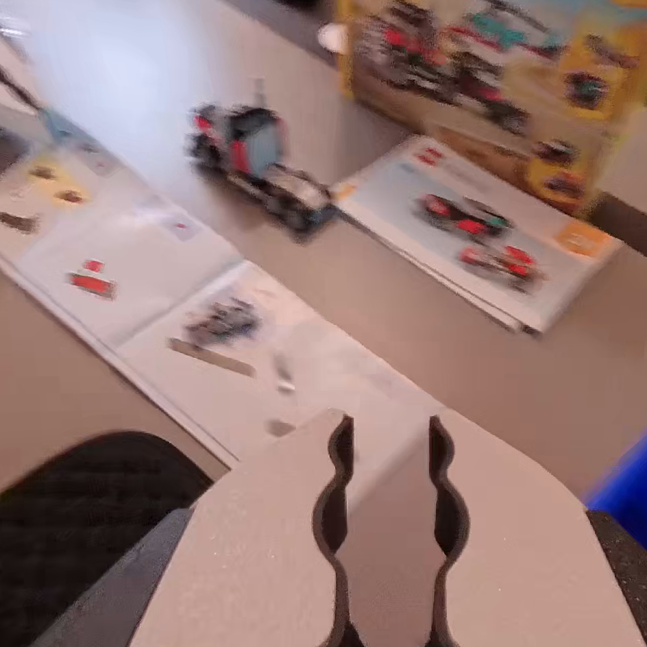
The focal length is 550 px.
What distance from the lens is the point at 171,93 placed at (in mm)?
594

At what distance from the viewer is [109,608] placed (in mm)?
74

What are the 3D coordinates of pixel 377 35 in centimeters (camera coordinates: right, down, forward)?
(5.4, -22.4, 52.7)

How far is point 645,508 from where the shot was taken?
297mm

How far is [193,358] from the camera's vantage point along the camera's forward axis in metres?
0.39

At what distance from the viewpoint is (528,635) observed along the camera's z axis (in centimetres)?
6.2

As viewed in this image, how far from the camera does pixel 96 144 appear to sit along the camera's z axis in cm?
54.3

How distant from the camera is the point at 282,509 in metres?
0.09

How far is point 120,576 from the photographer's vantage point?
80 mm

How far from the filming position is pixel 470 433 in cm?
11.1
